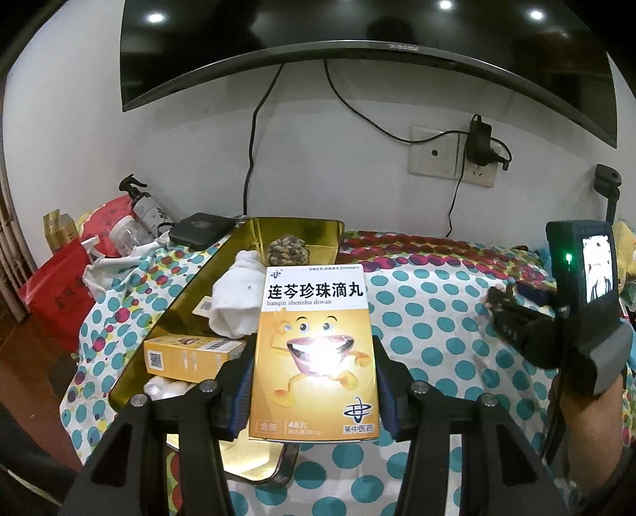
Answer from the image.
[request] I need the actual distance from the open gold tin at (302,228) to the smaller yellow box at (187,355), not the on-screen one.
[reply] Straight line: 26.4 cm.
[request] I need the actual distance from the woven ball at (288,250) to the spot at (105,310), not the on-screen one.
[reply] Straight line: 31.7 cm.
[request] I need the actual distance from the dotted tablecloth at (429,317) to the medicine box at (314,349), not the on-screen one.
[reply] Straight line: 21.4 cm.
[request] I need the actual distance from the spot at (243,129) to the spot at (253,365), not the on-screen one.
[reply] Straight line: 41.9 cm.
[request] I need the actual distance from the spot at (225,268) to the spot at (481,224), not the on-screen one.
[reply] Straight line: 45.9 cm.
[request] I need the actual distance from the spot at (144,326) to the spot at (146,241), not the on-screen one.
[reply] Straight line: 22.9 cm.
